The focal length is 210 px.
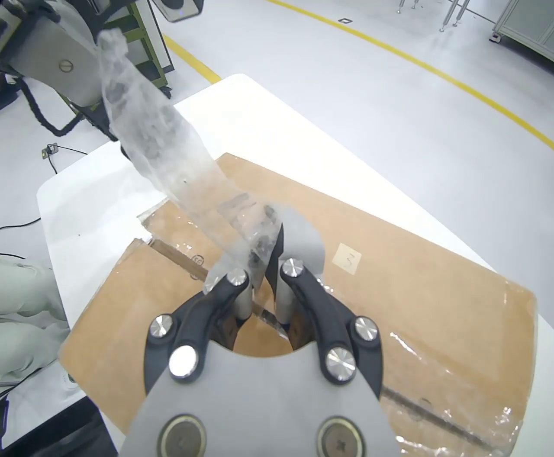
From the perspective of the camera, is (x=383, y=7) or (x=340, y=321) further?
(x=383, y=7)

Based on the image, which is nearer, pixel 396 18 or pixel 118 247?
pixel 118 247

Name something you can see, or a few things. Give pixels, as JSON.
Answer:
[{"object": "brown cardboard box", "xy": [411, 281]}]

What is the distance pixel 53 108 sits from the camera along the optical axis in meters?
1.479

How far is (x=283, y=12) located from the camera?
2.097m

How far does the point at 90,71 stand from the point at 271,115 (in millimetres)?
402

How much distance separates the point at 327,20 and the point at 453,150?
6.277 ft

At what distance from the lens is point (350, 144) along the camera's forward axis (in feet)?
4.211

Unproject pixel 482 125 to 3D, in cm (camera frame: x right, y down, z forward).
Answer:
(157.7, -70.3, 132.8)

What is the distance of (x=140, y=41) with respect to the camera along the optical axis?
1.232 metres

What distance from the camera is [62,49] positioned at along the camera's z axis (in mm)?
115

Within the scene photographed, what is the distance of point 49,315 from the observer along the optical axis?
58.7 cm

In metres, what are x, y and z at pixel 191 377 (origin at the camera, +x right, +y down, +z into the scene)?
(-0.020, 0.041, 0.052)

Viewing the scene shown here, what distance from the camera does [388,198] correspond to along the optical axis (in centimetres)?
38.2

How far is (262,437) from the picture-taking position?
0.043m

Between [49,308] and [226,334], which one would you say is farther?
[49,308]

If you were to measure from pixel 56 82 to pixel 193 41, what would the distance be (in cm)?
244.9

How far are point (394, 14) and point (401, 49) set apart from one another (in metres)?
0.841
